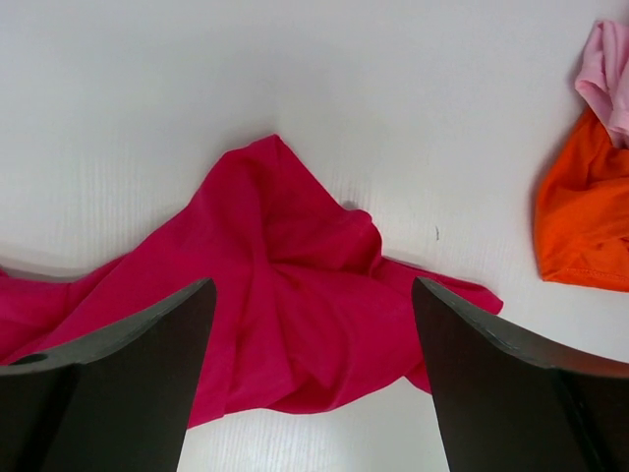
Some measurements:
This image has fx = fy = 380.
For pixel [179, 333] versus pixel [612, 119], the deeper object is pixel [612, 119].
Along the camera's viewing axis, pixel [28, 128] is 12.1 in out.
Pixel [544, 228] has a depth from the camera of 14.1 in.
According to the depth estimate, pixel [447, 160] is 13.9 in from the camera.
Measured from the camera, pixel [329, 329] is 13.1 in away.
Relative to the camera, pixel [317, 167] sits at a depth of 13.4 in.
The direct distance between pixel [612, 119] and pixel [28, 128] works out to 19.2 in.
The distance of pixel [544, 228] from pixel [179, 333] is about 14.0 in.
